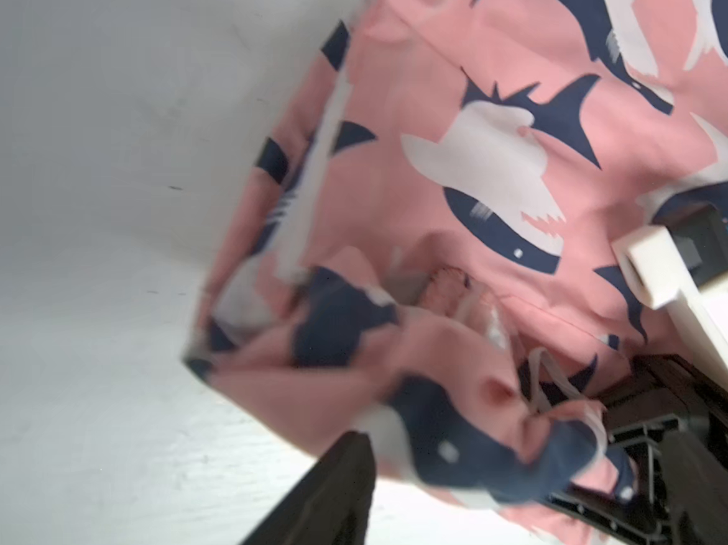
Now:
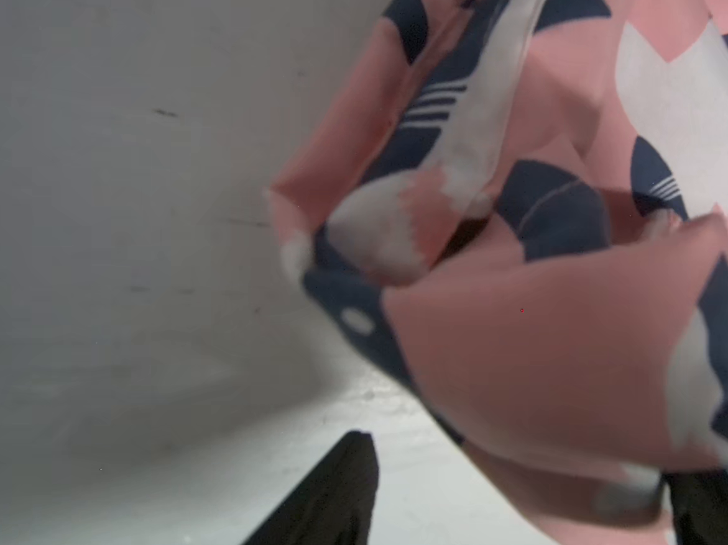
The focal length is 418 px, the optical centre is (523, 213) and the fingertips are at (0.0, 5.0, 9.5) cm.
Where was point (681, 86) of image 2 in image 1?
[467, 148]
